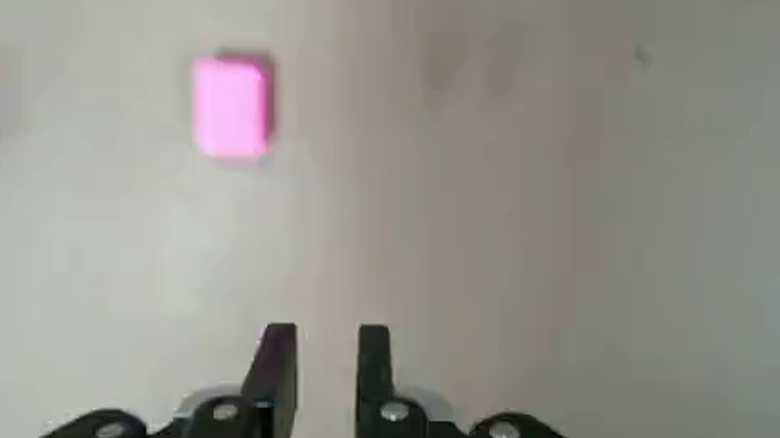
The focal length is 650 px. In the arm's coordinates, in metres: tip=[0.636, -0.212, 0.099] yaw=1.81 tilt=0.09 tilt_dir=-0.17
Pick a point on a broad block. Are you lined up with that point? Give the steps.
Broad block: at (231, 108)
Going straight down, the gripper lands at: (356, 224)
Gap right in the image ≈ -0.043 m
Gap up in the image ≈ 0.048 m
Image right, in the arm's axes = (cos(yaw), sin(yaw)) = (cos(1.81), sin(1.81)) = (-0.237, 0.972)
Image up, in the arm's axes = (-sin(yaw), cos(yaw)) = (-0.972, -0.237)
Move = gap right × image right + gap up × image up = -0.043 × (-0.237, 0.972) + 0.048 × (-0.972, -0.237) = (-0.036, -0.053) m
Target = tip + move = (0.636, -0.212) + (-0.036, -0.053) = (0.600, -0.265) m
Length of the move = √((-0.036)² + (-0.053)²) = 0.064 m
Lined up (within 0.02 m)? 0.064 ≥ 0.02, so no
